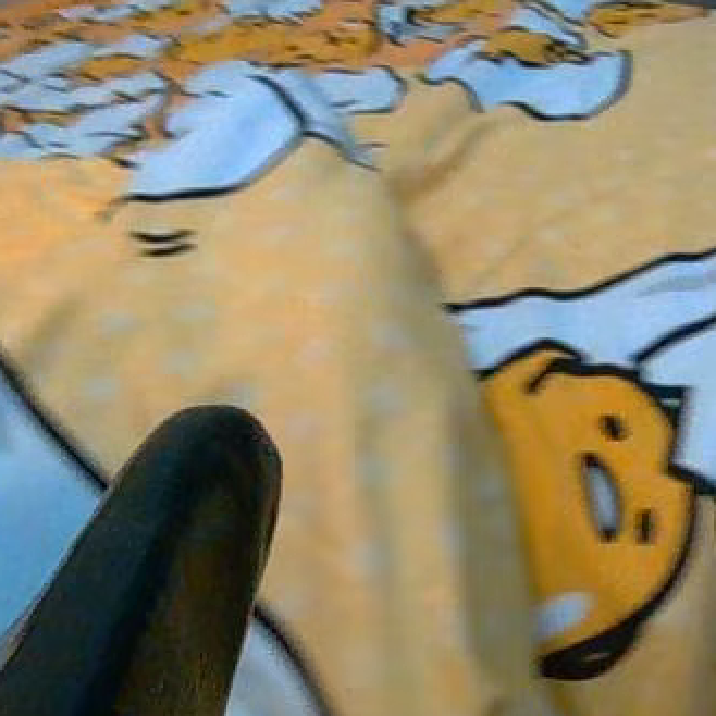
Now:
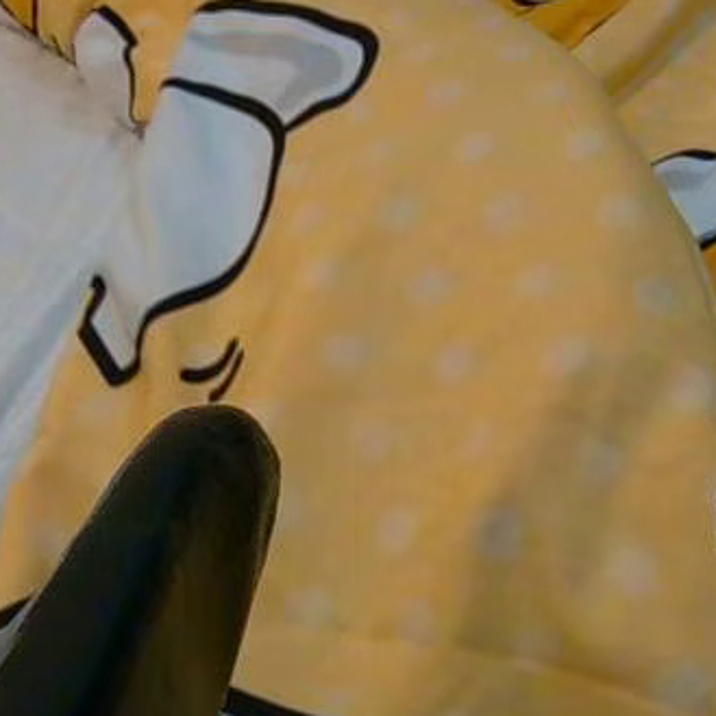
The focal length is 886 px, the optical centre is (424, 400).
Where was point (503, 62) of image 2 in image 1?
[182, 279]
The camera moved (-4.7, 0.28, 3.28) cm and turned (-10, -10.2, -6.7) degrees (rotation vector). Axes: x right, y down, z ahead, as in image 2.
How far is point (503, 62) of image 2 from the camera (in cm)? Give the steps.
Match in image 1: (182, 279)
Lens distortion: small
With the camera's turn undone = (182, 279) rotated by (10, 10.2, 6.7) degrees = (364, 103)
Disparity in x = 364 − 503 = -139 px
Pixels from centre = 364 − 424 = -60 px
Depth = (focal length × move right − pixels from centre × move ahead) / disparity = (886 × (-4.7) − (-60) × 3.28) / (-139) = (-4164.2 − (-196.8)) / (-139) = -3967.4 / (-139) = 28.5 cm
